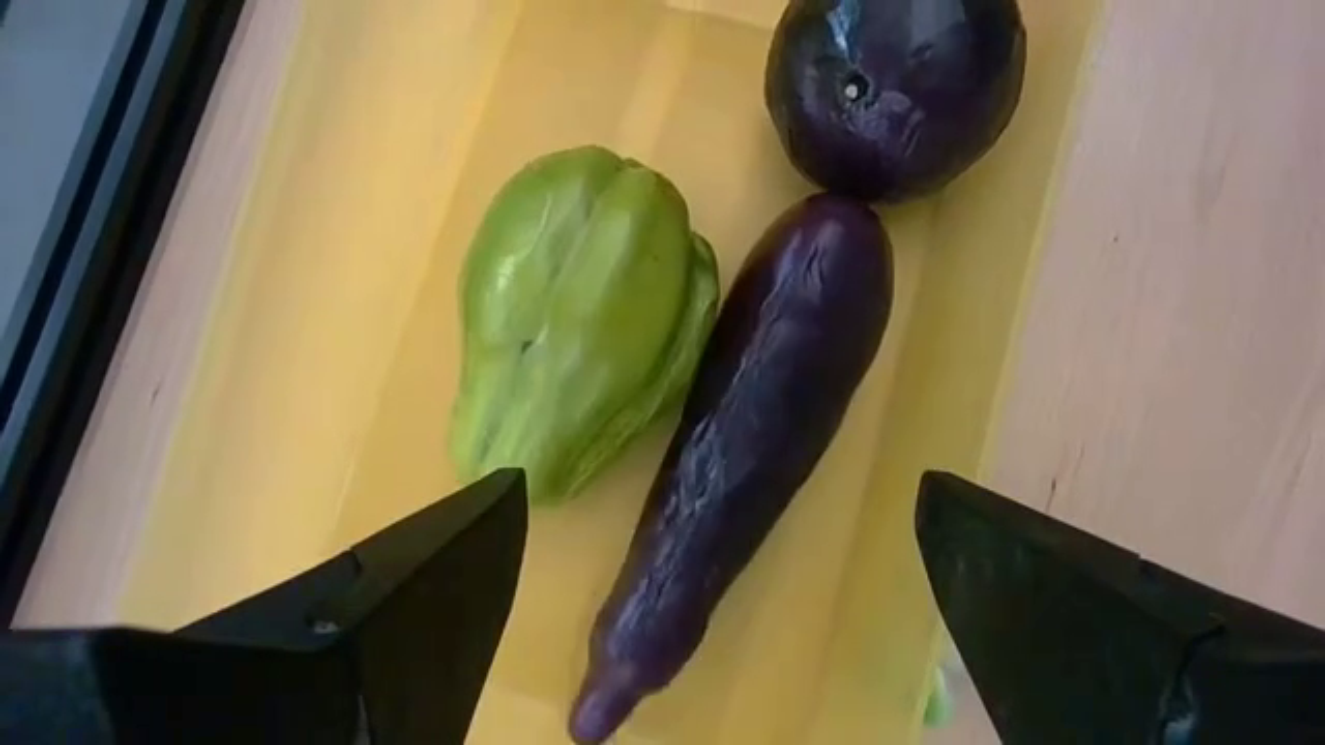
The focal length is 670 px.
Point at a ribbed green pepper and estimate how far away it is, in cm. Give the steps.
Location: (582, 311)
Edge pixels: (460, 292), (695, 368)
Size in the image = √((695 - 460)² + (368 - 292)²) = 247 px
Actual size ≈ 6.4 cm
Distance = focal length · actual size / size in the image = 670 · 6.4 / 247 = 17.4 cm
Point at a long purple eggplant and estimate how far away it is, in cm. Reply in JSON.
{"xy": [756, 443], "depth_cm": 18.1}
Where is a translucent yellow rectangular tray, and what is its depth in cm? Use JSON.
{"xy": [313, 311], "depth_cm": 23.1}
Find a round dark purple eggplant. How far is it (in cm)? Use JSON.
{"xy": [895, 90], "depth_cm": 16.5}
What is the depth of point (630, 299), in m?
0.166
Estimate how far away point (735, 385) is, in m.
0.181
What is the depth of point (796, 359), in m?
0.178
